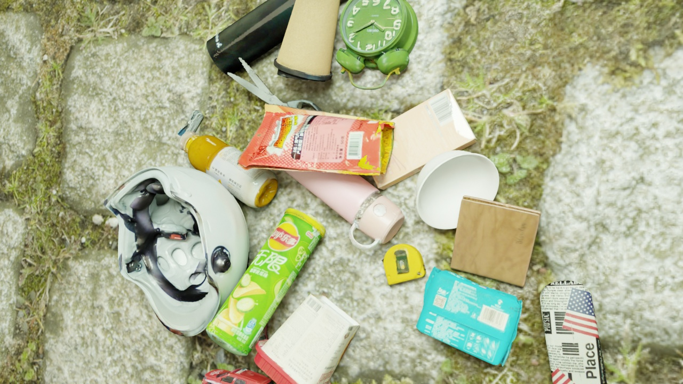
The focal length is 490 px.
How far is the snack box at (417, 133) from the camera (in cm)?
71.9
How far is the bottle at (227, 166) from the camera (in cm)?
81.2
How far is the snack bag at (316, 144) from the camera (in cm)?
70.2
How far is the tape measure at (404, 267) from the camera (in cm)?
71.2
